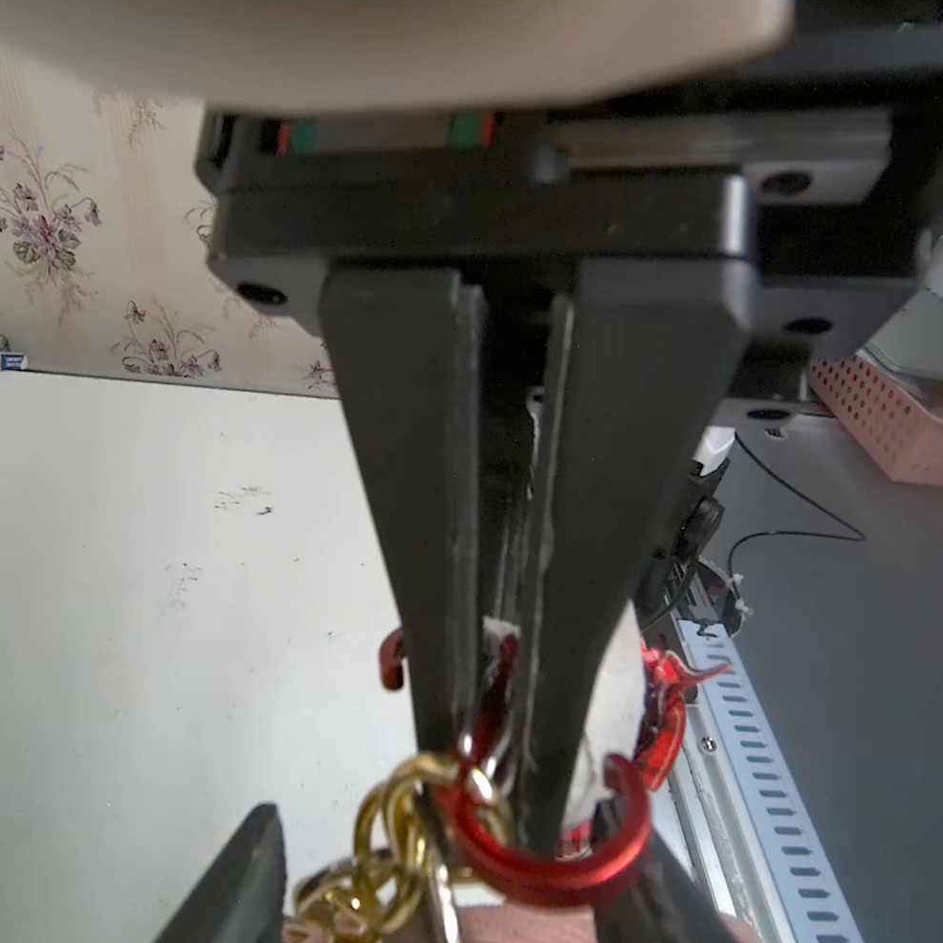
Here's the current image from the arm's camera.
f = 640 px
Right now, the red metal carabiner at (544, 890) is 3 centimeters from the gripper tips.
